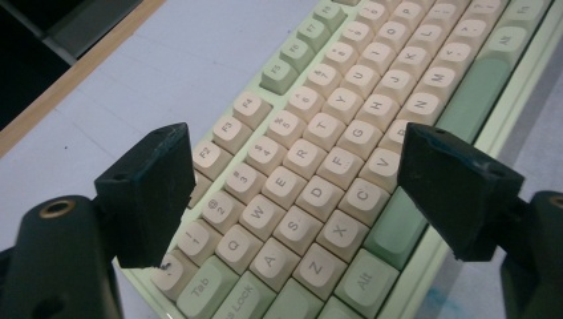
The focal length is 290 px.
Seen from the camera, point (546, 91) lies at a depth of sixteen centimetres.
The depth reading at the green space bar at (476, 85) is fourteen centimetres.
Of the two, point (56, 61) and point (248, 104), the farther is point (56, 61).
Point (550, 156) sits fourteen centimetres from the camera.
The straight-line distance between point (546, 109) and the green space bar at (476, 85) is five centimetres.
